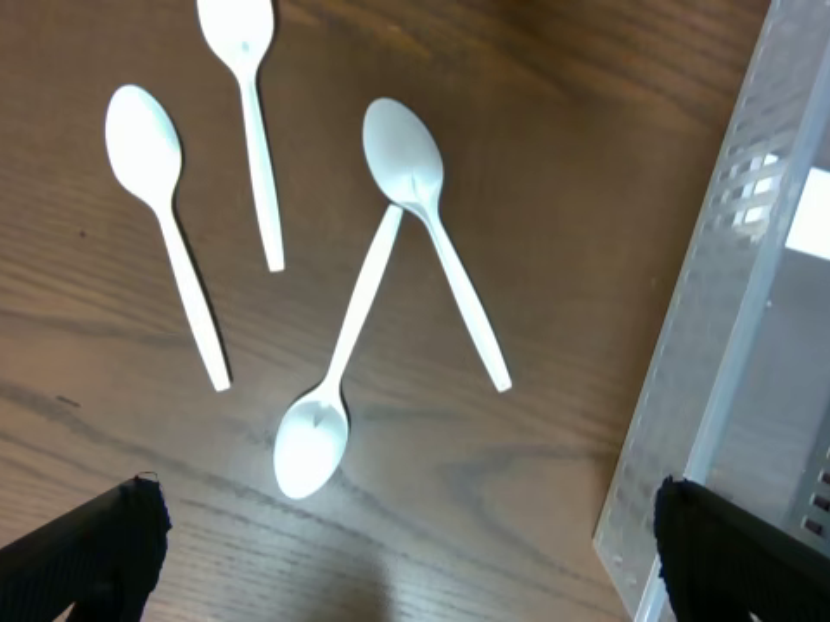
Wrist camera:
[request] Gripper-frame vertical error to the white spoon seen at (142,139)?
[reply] 2.5 cm up
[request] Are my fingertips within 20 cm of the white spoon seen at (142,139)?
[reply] nope
